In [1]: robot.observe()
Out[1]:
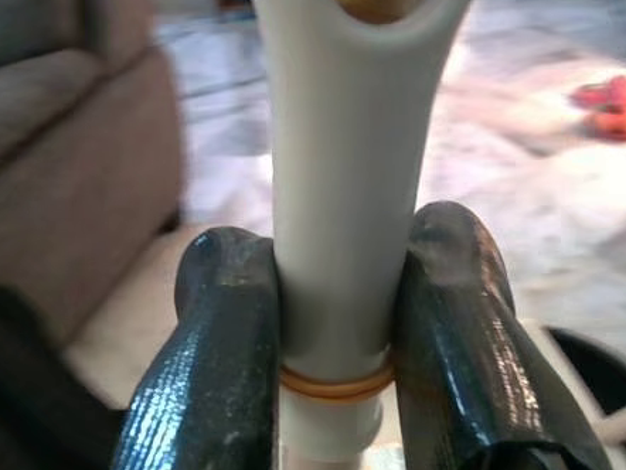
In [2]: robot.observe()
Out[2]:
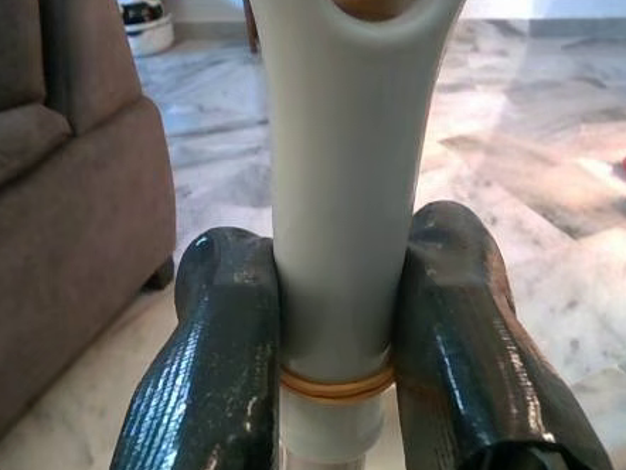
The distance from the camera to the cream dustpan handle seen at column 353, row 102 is 0.067 m.
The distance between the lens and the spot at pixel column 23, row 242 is 0.866 m.
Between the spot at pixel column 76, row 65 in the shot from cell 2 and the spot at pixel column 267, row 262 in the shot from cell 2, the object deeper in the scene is the spot at pixel column 76, row 65 in the shot from cell 2.
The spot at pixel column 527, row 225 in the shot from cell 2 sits 1.364 m from the camera.
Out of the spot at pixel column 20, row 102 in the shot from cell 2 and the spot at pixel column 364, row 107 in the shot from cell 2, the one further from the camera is the spot at pixel column 20, row 102 in the shot from cell 2.
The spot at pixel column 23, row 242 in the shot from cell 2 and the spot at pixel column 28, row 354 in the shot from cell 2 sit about 0.190 m from each other.
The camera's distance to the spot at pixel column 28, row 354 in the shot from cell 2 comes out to 0.920 m.
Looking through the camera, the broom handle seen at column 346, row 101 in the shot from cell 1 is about 0.066 m away.
